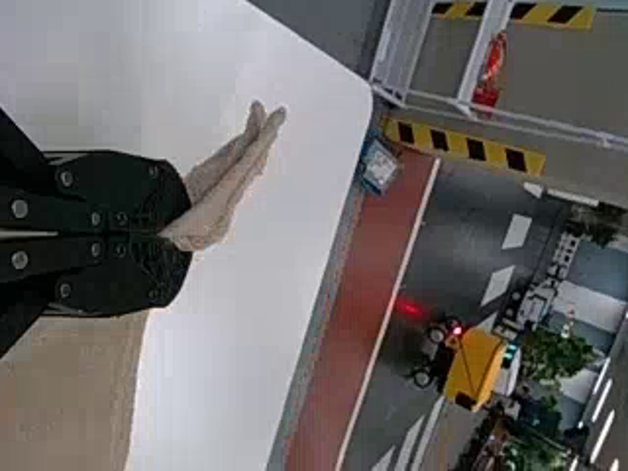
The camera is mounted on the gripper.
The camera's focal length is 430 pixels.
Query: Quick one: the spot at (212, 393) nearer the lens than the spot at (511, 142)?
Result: yes
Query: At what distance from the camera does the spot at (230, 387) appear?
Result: about 0.51m
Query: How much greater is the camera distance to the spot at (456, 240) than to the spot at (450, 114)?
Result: about 2.23m
